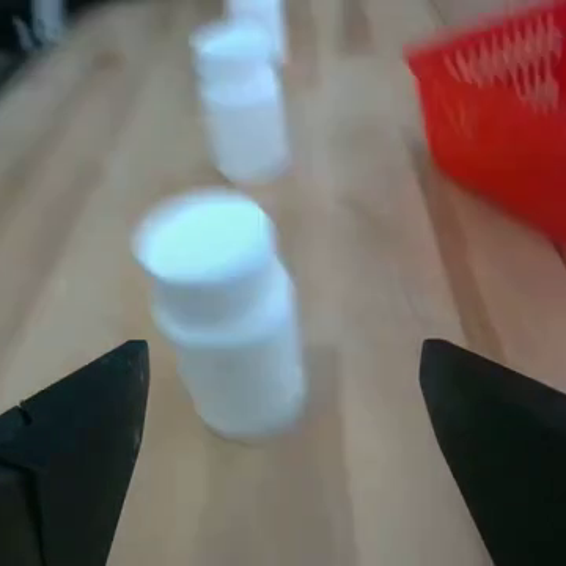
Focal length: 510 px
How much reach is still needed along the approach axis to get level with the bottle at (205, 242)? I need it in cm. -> About 3.2 cm, forward only.
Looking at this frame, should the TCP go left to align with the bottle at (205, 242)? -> yes
